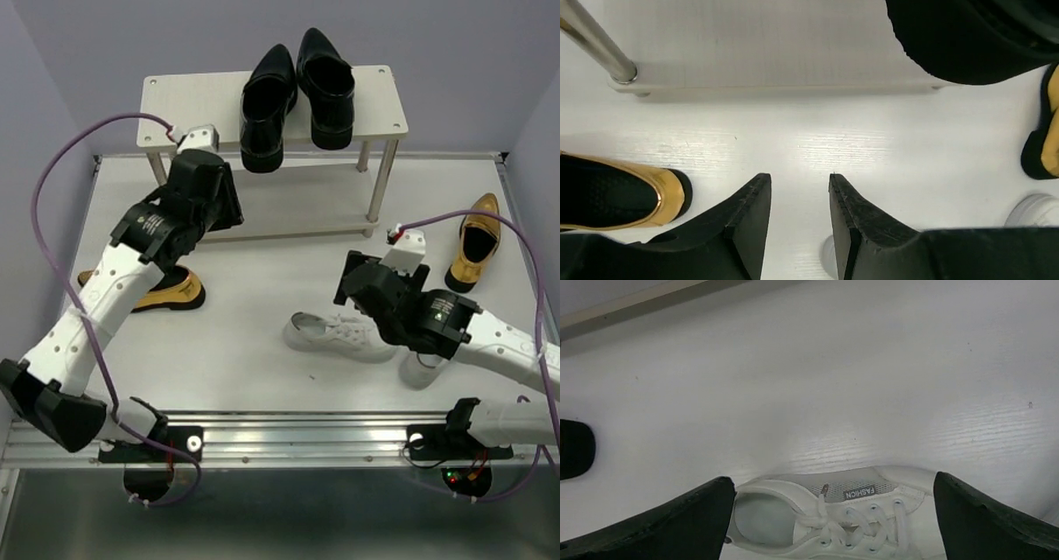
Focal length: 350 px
How far does the white sneaker at (x=843, y=524) lie from the point of view of this shot in millimetres? Answer in JSON.
Answer: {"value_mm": 269}
L/R offset to the white sneaker at (x=843, y=524) from the tips in millimetres? Answer in JSON. Use signs: + is right.
Answer: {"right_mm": 4}
